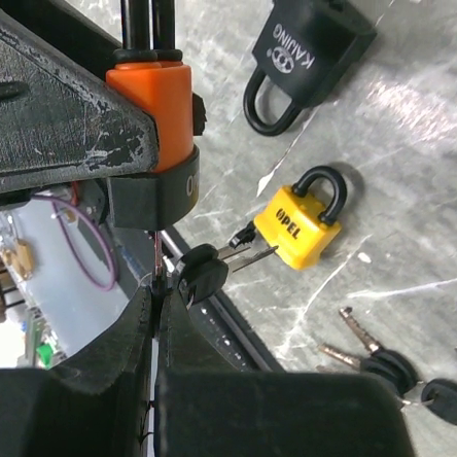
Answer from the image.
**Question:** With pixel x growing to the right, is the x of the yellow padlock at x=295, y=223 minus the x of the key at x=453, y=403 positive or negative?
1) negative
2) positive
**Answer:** 1

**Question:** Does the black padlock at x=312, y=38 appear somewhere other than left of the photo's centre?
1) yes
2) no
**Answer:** 1

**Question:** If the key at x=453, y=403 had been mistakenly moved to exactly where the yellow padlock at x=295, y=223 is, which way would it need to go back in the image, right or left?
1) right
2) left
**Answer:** 1

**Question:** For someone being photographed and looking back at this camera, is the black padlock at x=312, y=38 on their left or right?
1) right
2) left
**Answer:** 2

